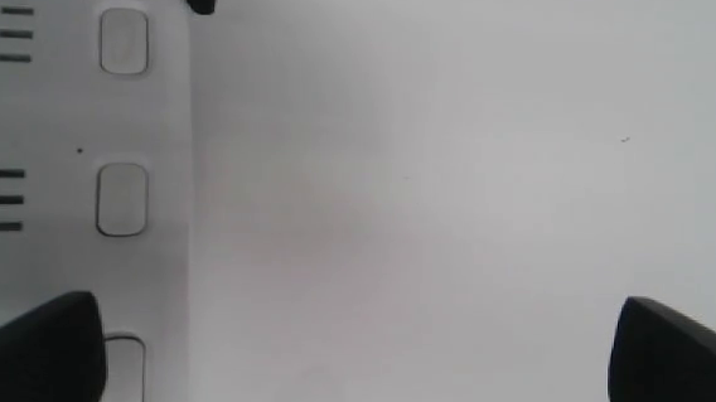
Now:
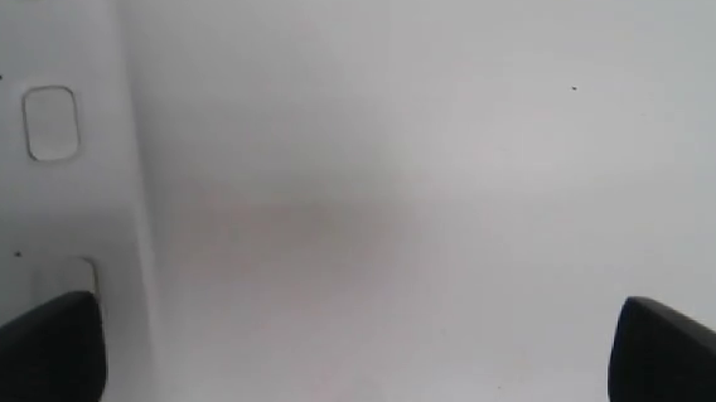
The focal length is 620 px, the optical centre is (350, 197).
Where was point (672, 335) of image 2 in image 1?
on the gripper
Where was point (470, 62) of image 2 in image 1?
[522, 288]
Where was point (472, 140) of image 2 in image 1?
[516, 372]
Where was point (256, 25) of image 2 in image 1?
[317, 237]
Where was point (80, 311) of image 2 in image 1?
on the gripper
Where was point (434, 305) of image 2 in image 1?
out of view
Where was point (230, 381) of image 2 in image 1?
out of view
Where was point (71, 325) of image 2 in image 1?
on the gripper
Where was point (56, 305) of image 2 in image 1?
on the gripper
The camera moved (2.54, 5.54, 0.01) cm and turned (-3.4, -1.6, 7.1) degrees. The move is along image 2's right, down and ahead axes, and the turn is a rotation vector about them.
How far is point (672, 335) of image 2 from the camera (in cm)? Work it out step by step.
Same point in image 1: it moves with the camera, so can't triangulate
Depth by eye ≈ 10.1 cm
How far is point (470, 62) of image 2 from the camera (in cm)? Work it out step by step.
Same point in image 1: (522, 288)
Lens distortion: small
With the camera's turn undone = (522, 288) rotated by (3.4, 1.6, -7.1) degrees = (547, 228)
Disparity in y = 228 - 62 = 166 px
Pixels from centre = 228 - 197 = 31 px
Depth = (focal length × move down - pixels from centre × move ahead) / disparity = (620 × 5.54 - 31 × 0.01) / 166 = (3434.8 - 0.31) / 166 = 3434.49 / 166 = 20.7 cm
